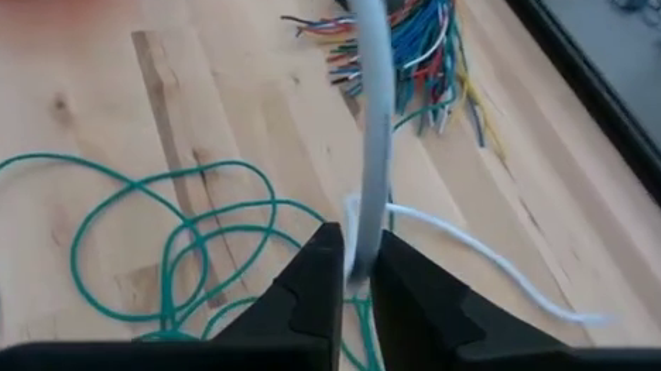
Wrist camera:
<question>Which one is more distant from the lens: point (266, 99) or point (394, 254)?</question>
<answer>Point (266, 99).</answer>
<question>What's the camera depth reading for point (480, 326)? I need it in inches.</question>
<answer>About 2.5in.</answer>
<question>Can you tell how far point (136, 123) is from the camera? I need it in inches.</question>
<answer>About 10.7in.</answer>
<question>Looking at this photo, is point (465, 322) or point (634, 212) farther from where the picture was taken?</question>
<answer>Point (634, 212).</answer>
